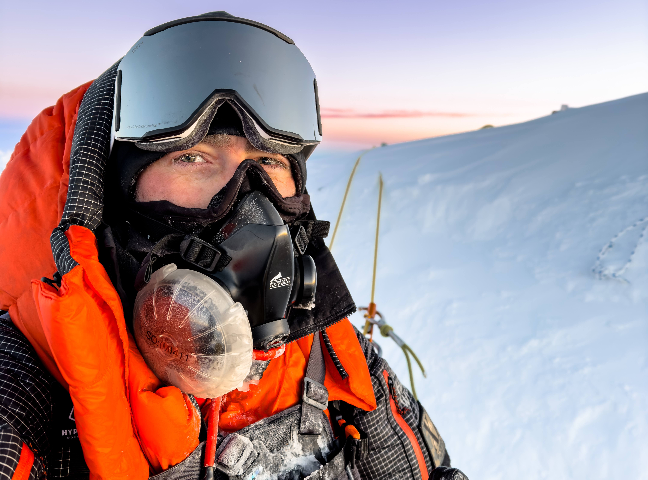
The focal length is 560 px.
[INFO] width (the oxygen mask seen at (x=221, y=298)) (cm): 13.6
[INFO] the red oxygen hose depth (from camera) (cm): 45.9
